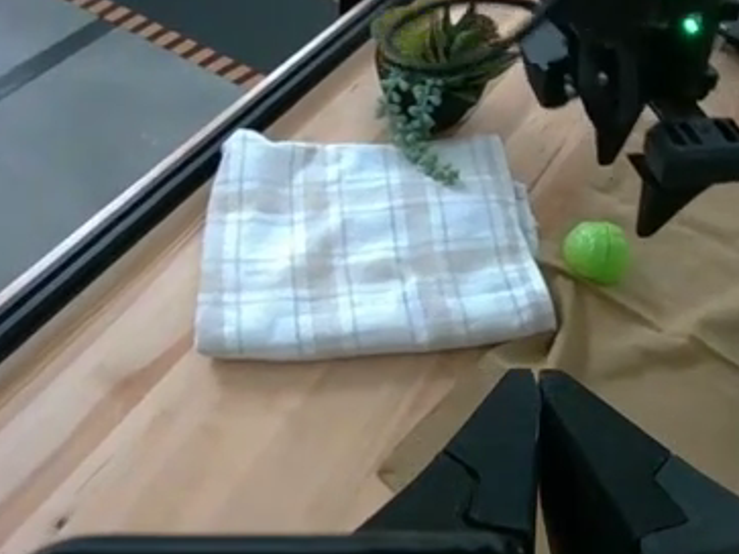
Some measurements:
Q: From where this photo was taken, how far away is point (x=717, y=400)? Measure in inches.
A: about 17.4in
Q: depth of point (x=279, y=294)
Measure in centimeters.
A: about 48.1cm
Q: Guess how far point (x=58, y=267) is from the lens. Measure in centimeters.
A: about 51.8cm
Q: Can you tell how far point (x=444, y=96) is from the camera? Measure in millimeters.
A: about 553mm
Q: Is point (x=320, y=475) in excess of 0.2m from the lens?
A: yes
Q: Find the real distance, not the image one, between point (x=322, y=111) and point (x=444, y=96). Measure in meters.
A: about 0.126m
